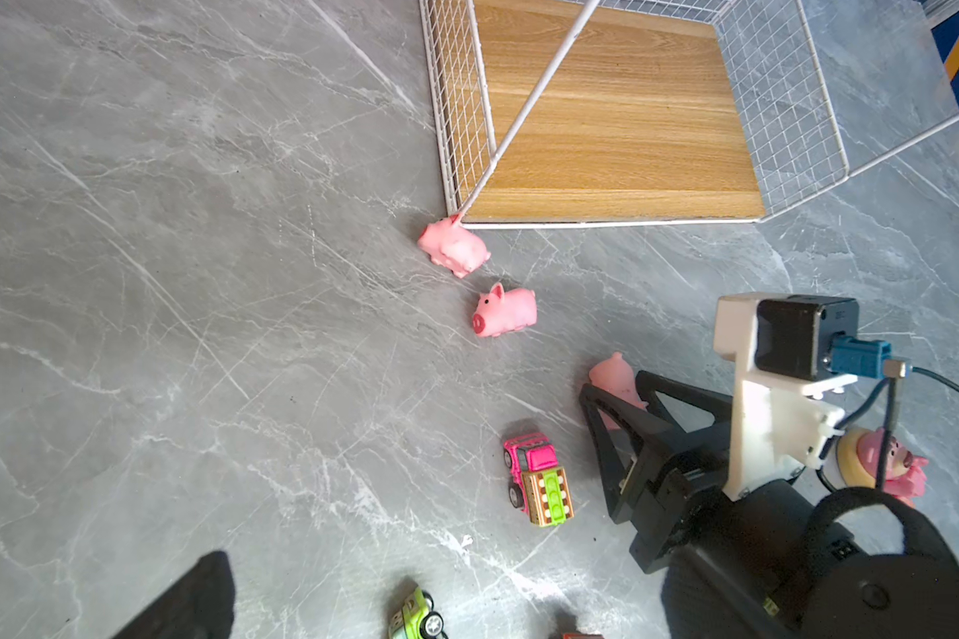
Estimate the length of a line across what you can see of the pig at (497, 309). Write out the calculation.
Actual span ≈ 4.0 cm
Edges: (476, 309), (536, 309)
Span in pixels = 536 − 476 = 60 px
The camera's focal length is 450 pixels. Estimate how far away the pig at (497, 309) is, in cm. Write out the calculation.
Distance = focal length × actual span / span in pixels = 450 × 4.0 / 60 = 30.0 cm
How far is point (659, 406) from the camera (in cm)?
31.2
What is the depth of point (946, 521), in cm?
40.3
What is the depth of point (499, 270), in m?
0.330
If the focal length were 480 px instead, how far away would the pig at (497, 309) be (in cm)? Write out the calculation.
Distance = focal length × actual span / span in pixels = 480 × 4.0 / 60 = 32.0 cm
